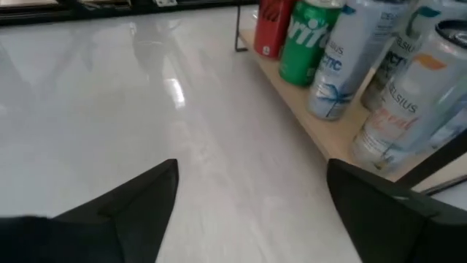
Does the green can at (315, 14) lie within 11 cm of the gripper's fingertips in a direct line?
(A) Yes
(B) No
(B)
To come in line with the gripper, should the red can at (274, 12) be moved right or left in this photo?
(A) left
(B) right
(A)
